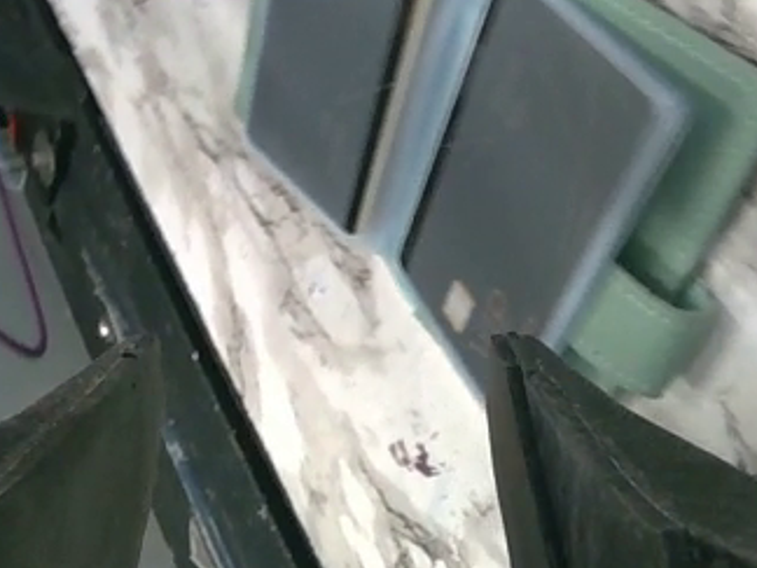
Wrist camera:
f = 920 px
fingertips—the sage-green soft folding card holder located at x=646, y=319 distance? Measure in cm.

6.4

